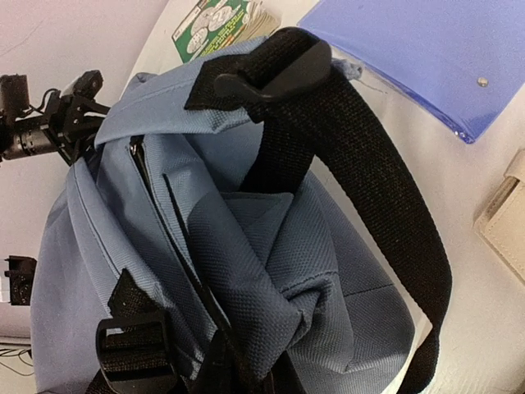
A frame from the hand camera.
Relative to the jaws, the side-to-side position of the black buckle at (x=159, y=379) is 0.04 m to the left.
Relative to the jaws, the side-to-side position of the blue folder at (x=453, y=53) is 0.14 m to the right.
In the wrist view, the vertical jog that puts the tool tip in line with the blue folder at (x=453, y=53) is 0.11 m up.
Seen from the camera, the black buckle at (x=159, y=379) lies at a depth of 0.08 m.
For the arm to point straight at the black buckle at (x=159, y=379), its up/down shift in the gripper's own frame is 0.01 m down.
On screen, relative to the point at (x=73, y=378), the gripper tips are higher.
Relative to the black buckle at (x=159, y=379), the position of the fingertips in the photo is higher.
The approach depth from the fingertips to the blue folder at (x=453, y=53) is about 0.12 m.
